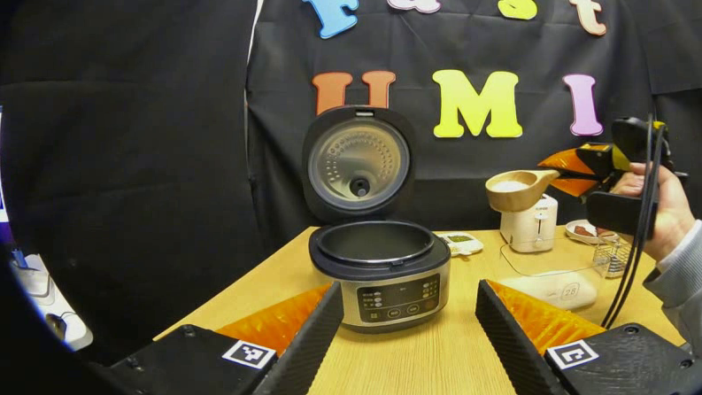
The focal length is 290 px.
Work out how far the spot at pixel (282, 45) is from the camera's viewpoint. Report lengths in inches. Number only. 38.3
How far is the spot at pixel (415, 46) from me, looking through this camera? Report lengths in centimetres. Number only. 88.9
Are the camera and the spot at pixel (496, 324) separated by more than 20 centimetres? no
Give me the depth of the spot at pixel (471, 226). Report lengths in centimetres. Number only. 95.2
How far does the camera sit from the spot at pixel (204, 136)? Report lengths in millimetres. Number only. 896
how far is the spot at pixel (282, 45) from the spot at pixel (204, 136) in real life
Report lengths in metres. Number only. 0.509
